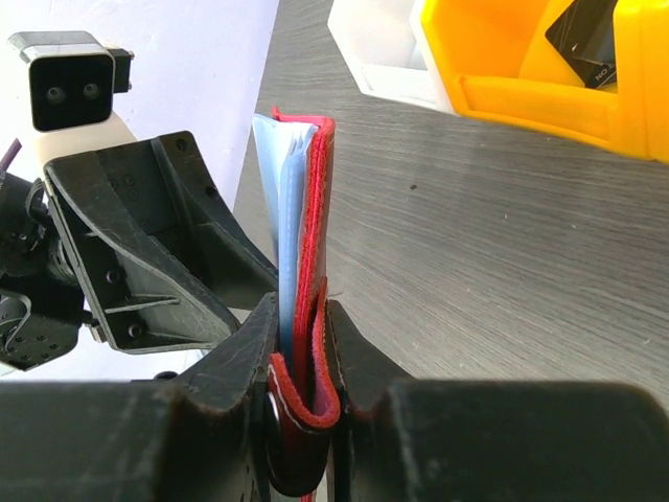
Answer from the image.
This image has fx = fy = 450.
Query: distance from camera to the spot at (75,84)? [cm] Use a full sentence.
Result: The distance from the camera to the spot at (75,84) is 21.6 centimeters.
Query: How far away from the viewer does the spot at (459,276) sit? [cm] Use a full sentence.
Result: From the lens, the spot at (459,276) is about 30.9 centimeters away.
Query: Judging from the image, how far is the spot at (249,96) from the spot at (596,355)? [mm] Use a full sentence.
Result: From the spot at (249,96) to the spot at (596,355) it is 649 millimeters.
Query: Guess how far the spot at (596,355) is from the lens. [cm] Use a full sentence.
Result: The spot at (596,355) sits 22.9 centimeters from the camera.
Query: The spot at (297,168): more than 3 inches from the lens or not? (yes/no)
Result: yes
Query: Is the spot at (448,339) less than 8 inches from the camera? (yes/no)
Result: no
